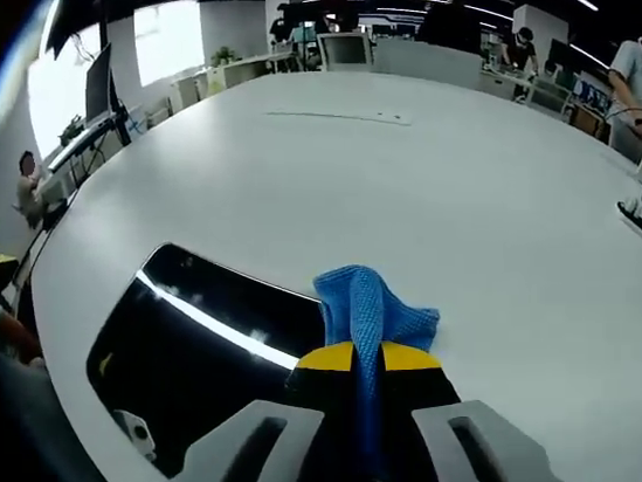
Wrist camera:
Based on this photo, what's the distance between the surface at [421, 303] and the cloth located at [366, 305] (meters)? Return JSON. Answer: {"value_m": 0.054}
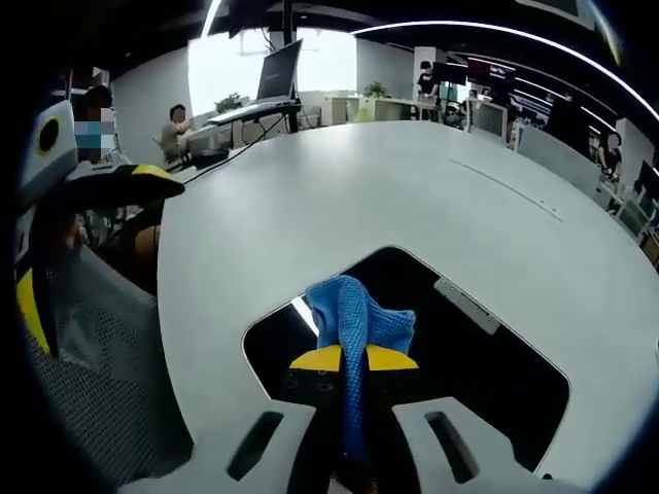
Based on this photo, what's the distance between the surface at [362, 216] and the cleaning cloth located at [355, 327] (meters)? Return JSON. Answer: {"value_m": 0.159}
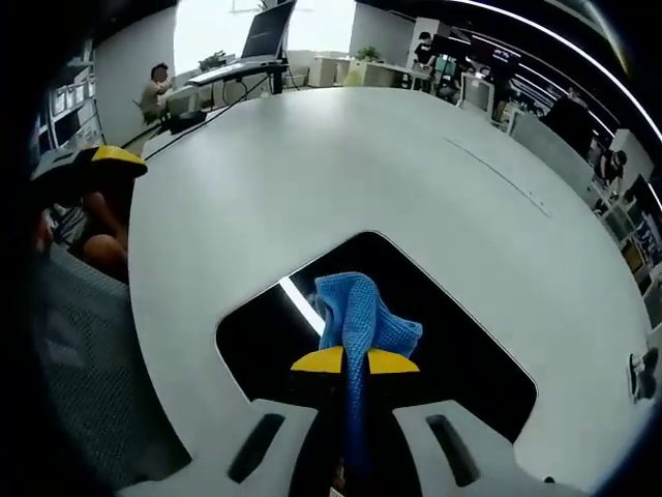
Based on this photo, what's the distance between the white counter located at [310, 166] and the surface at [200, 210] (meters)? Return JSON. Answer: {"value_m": 0.142}
